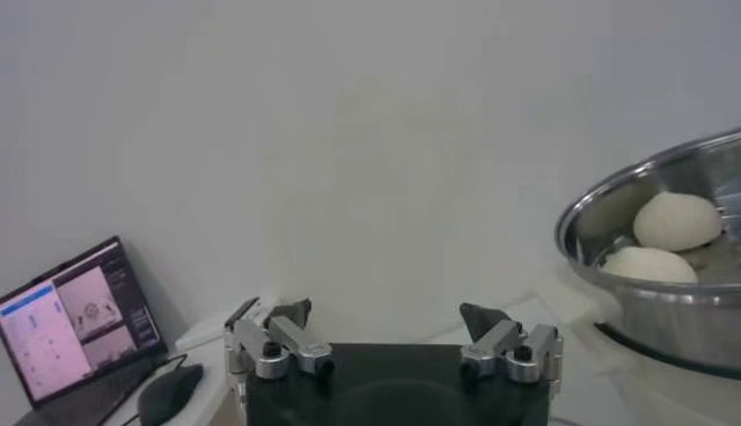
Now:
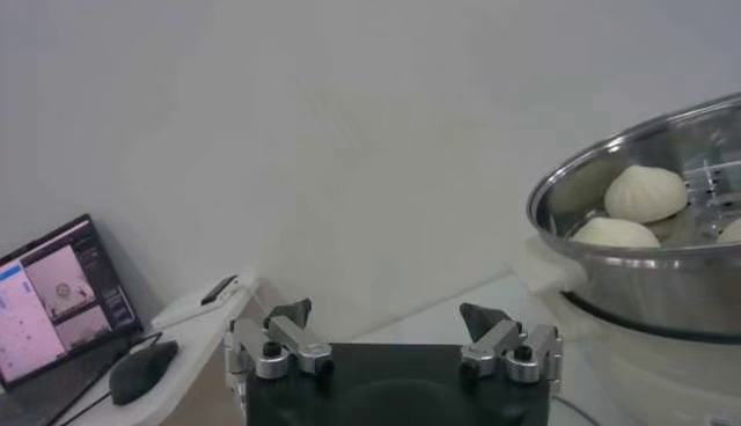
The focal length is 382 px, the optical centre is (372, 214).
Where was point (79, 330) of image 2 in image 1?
[105, 350]
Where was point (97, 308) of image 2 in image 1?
[124, 328]
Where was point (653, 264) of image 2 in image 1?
[691, 299]
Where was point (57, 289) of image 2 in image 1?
[85, 310]
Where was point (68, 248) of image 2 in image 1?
[98, 269]
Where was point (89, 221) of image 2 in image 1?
[118, 243]
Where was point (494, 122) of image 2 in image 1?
[516, 145]
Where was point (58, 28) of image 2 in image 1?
[97, 61]
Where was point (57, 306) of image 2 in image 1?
[85, 325]
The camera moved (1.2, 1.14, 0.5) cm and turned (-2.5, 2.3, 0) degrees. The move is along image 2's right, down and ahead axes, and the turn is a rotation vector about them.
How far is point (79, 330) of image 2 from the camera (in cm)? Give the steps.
Same point in image 1: (105, 350)
Lens distortion: small
Corrected for the turn = (105, 350) rotated by (2.5, -2.3, 0) degrees = (86, 335)
Parallax in x = 86 − 79 = 7 px, too small to triangulate
Estimated depth ≈ 75.8 cm
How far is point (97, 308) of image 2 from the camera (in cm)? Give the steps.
Same point in image 1: (124, 328)
Lens distortion: small
Corrected for the turn = (124, 328) rotated by (2.5, -2.3, 0) degrees = (105, 313)
Parallax in x = 105 − 97 = 8 px, too small to triangulate
Estimated depth ≈ 74.5 cm
